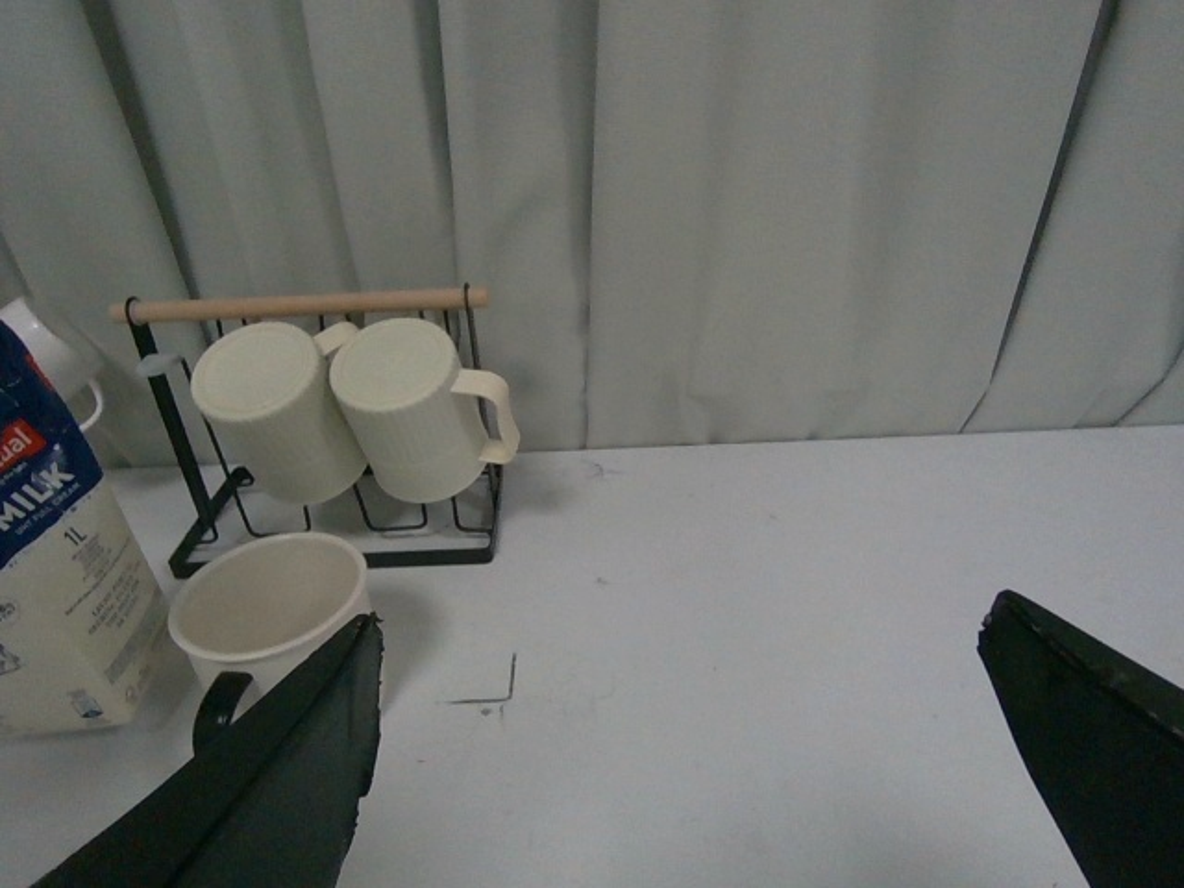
- estimated width of the cup seen at (404, 389): 88 mm
- the cup seen at (404, 389) z-depth: 415 mm
